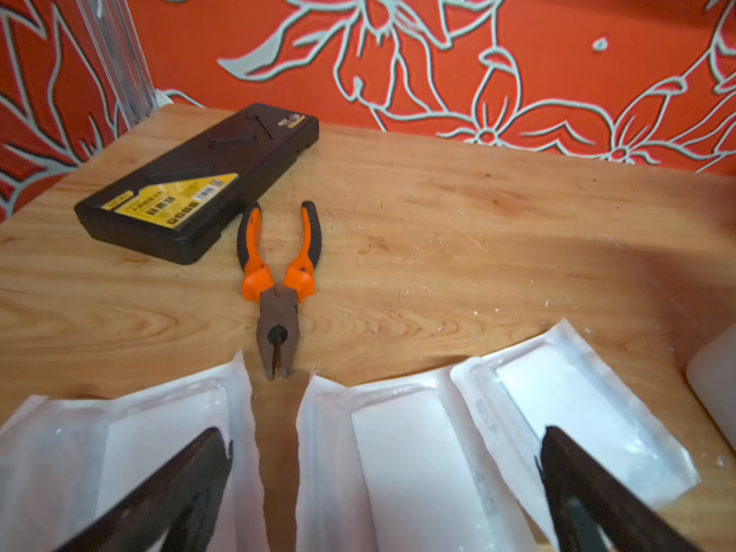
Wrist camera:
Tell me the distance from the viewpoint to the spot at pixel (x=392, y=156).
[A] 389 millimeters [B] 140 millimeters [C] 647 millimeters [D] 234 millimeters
A
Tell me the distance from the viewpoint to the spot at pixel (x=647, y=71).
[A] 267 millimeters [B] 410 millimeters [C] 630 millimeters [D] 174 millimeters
B
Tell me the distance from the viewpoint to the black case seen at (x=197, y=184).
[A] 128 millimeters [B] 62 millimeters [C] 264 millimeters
C
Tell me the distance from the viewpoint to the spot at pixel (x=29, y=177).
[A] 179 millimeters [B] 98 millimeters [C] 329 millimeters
C
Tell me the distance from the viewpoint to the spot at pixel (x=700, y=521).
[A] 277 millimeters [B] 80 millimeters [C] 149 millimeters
C
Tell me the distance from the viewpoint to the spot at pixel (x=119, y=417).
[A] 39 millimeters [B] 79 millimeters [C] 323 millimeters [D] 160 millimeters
D
